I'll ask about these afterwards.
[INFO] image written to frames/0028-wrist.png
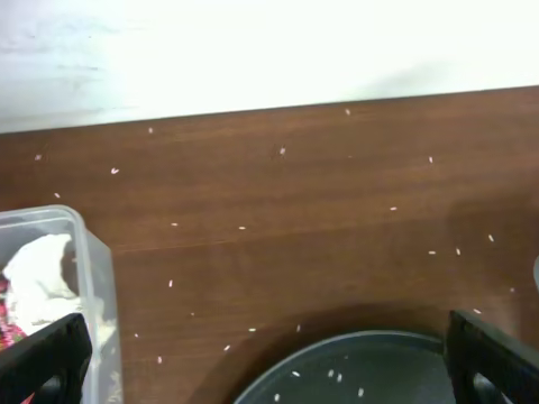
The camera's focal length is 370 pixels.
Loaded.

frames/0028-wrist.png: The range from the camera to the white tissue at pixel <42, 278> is 0.301 meters.
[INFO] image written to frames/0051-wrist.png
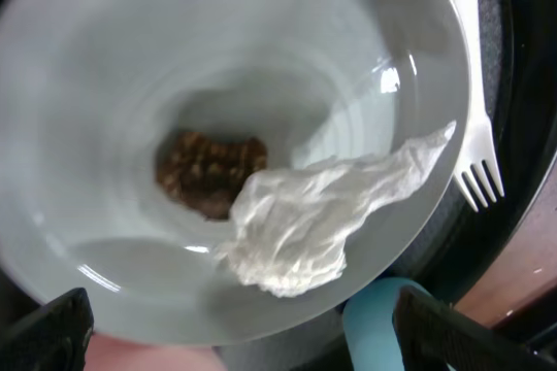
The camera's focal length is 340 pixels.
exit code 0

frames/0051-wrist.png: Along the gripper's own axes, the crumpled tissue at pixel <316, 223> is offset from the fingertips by 0.025 meters right, 0.009 meters up and 0.028 meters forward.
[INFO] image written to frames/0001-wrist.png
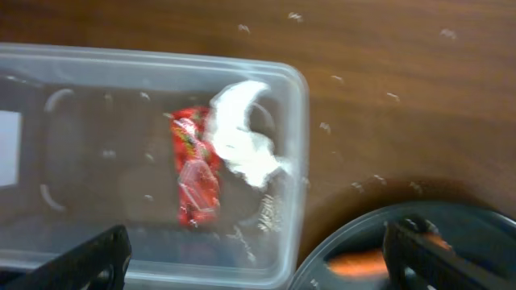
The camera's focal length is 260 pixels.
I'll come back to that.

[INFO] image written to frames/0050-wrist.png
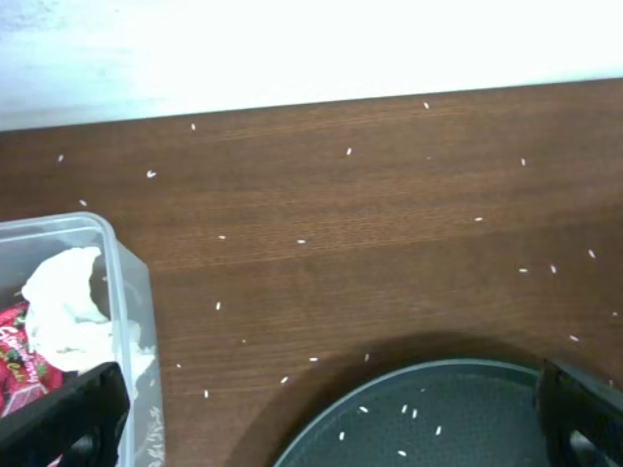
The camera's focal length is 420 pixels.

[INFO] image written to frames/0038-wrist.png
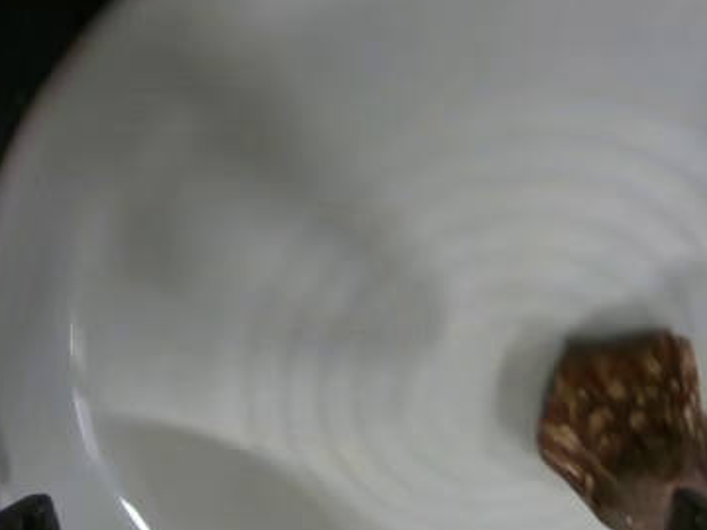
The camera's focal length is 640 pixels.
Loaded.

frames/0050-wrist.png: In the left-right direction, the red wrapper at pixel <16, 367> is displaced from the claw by 0.242 meters left.
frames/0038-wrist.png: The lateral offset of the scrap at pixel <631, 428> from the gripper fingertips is 0.047 meters right.
